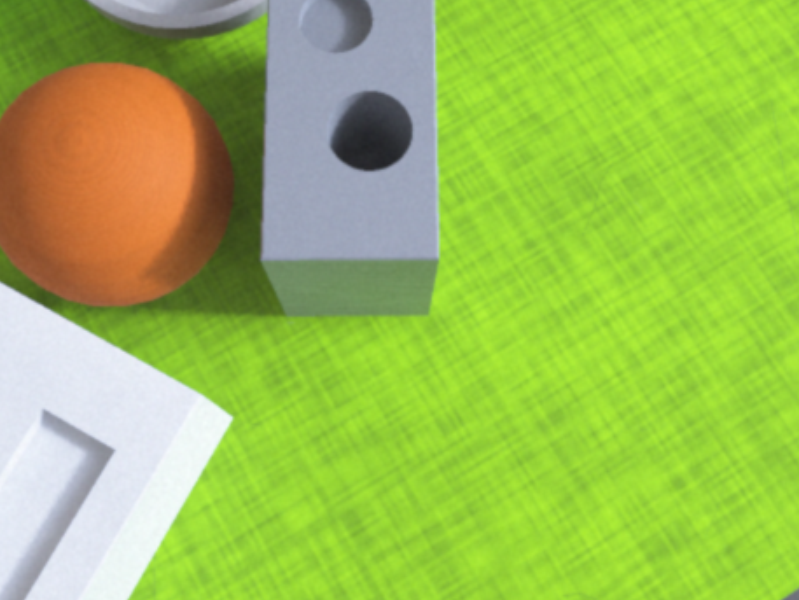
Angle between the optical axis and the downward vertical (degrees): 13°
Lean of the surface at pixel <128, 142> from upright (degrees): 67°
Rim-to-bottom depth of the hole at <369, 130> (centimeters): 4 cm
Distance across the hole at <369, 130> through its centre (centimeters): 2 cm
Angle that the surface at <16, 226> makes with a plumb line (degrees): 40°
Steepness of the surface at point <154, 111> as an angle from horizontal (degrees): 37°
